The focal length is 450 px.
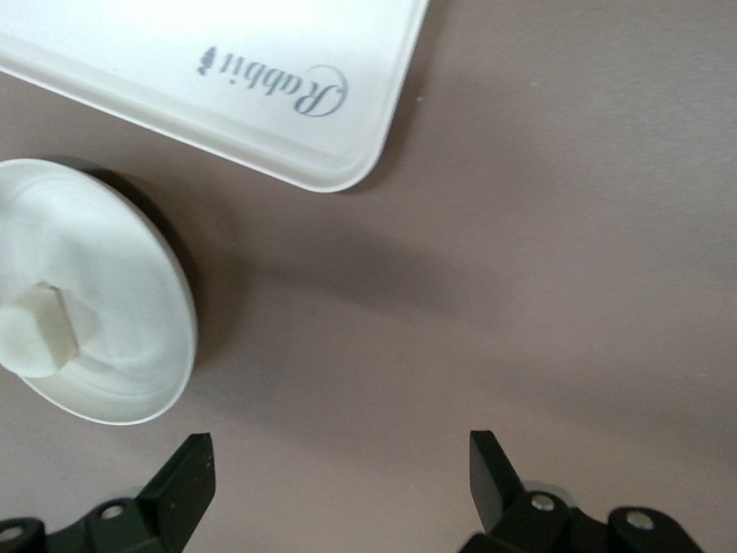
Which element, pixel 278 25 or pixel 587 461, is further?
pixel 587 461

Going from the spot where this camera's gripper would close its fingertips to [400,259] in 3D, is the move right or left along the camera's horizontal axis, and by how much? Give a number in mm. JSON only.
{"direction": "right", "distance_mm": 28}

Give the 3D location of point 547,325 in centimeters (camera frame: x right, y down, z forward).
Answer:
(9.8, 2.6, 24.8)

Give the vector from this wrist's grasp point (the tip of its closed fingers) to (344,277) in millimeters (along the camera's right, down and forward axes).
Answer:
(-5, -60, 110)

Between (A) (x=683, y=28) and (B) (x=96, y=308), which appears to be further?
(B) (x=96, y=308)

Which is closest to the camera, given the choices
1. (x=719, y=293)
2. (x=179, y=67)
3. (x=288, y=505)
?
(x=719, y=293)

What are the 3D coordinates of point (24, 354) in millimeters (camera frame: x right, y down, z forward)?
(-257, 56, 327)

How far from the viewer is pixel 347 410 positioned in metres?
0.309

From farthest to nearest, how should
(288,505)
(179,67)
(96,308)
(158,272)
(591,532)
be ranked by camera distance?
(288,505) → (96,308) → (158,272) → (179,67) → (591,532)

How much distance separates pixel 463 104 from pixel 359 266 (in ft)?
0.350

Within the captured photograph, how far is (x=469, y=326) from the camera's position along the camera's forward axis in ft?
0.859

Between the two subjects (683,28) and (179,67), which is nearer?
(683,28)

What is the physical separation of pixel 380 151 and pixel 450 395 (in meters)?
0.156

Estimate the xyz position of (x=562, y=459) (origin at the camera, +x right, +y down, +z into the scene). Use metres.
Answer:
(0.119, 0.112, 0.275)

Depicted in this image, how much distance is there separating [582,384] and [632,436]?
4.4 cm

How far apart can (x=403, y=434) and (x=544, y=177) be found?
0.615 feet

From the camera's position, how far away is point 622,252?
22.5cm

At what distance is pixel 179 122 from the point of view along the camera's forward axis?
0.867 feet

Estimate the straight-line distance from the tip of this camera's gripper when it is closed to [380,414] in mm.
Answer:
143

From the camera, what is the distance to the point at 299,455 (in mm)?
337

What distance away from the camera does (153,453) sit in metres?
0.387

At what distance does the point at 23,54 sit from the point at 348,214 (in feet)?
0.761

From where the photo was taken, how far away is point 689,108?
196 millimetres

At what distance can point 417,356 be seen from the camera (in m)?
0.279

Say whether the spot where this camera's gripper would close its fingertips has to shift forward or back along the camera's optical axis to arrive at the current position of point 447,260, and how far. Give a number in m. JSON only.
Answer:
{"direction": "forward", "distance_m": 0.088}

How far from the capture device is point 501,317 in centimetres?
25.4

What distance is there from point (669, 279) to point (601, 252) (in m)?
0.035
